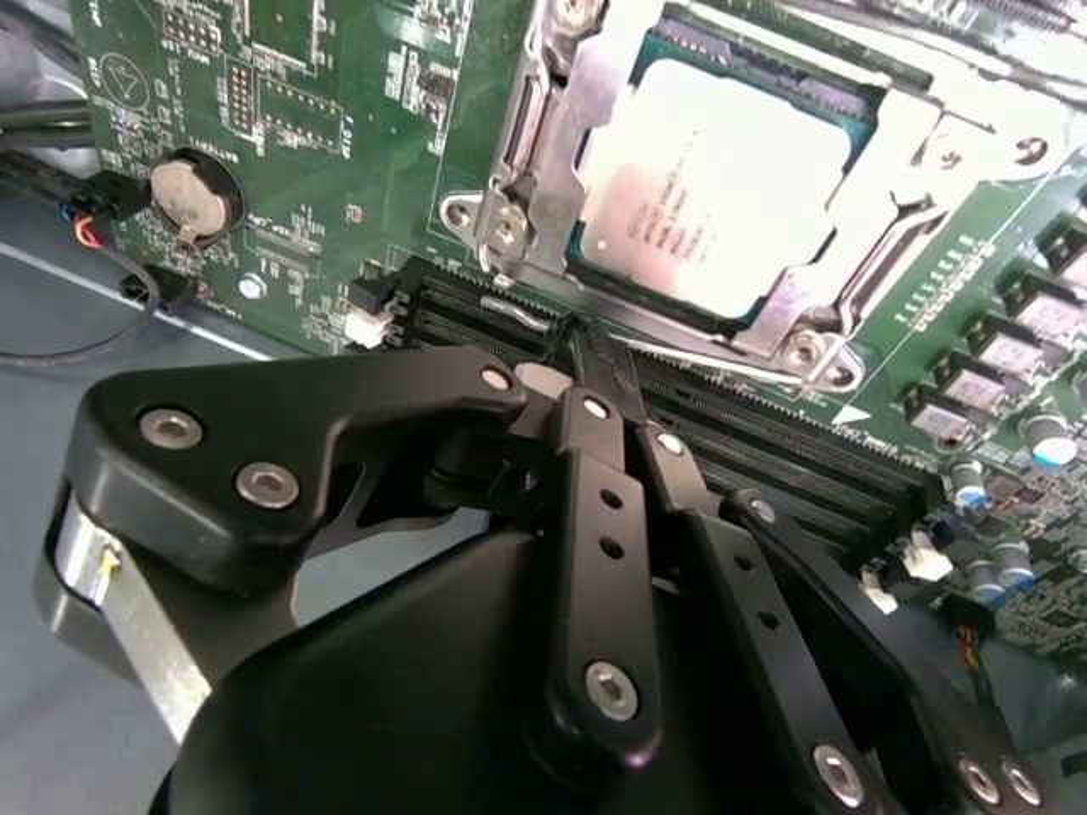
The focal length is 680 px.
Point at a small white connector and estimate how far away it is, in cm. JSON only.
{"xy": [926, 564], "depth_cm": 16.1}
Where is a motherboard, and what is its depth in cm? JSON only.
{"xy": [318, 145], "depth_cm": 15.3}
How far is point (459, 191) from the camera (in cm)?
15.1
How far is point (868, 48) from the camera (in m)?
0.110
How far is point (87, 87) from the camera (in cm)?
16.0
